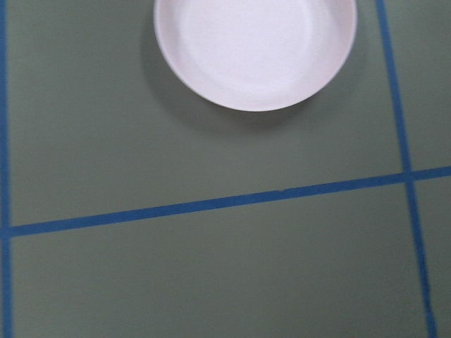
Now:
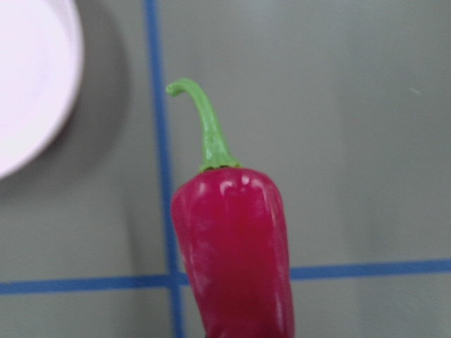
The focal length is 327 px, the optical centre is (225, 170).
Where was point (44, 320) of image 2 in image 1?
[309, 217]
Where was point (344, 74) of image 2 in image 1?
out of view
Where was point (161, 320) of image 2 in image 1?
[401, 208]
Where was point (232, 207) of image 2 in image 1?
out of view
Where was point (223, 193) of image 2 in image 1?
out of view
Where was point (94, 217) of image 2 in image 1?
[340, 133]
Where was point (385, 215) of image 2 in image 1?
out of view
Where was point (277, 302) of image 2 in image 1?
out of view
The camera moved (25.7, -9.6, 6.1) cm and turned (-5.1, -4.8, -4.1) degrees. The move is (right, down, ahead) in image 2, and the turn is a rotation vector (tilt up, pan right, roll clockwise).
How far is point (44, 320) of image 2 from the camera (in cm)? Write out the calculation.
In image 1: (309, 217)
Lens distortion: small
Corrected for the turn = (309, 217) rotated by (5.1, 4.8, 4.1) degrees = (335, 195)
Parallax in x = 335 − 44 = 291 px
Pixels from centre = 335 − 225 = 110 px
Depth = (focal length × move right − pixels from centre × move ahead) ÷ parallax = (327 × 25.7 − 110 × 6.1) ÷ 291 = (8403.9 − 671) ÷ 291 = 7732.9 ÷ 291 = 26.6 cm
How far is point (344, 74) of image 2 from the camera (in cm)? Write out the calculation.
In image 1: out of view, so can't triangulate
Depth ≈ 26.0 cm
